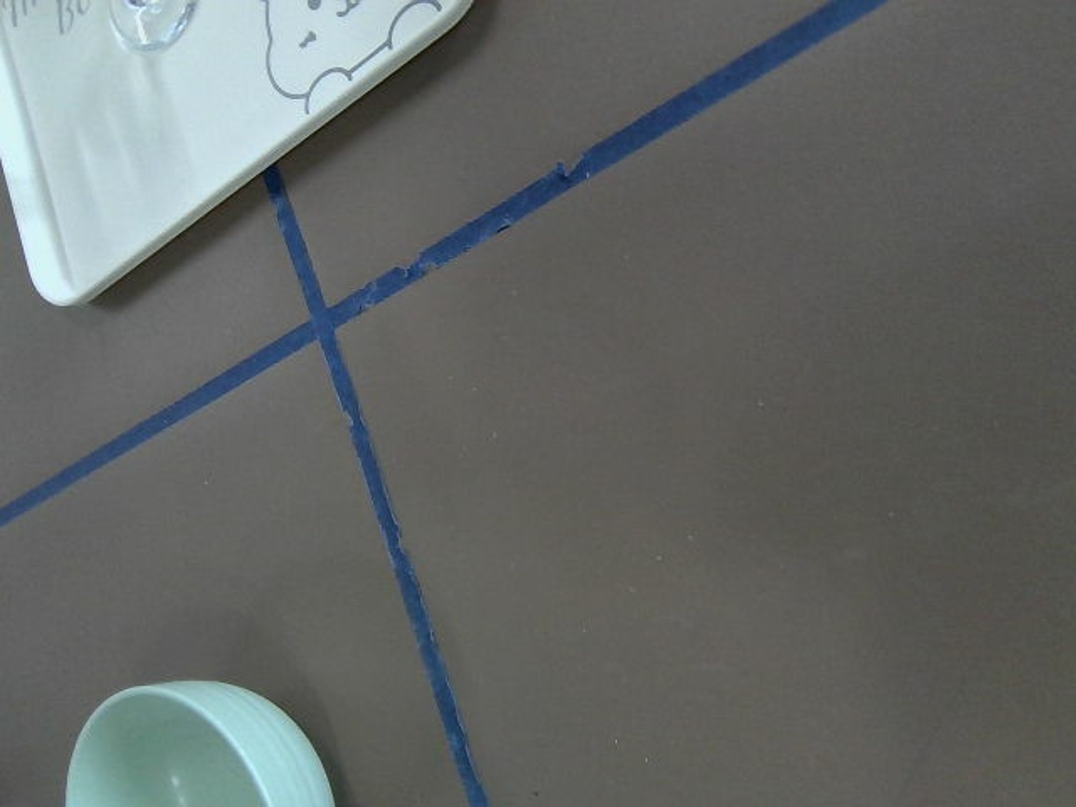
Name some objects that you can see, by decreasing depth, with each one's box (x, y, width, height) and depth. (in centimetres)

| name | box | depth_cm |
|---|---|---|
| white tray | [0, 0, 471, 304] | 40.8 |
| light green bowl | [66, 681, 267, 126] | 36.2 |

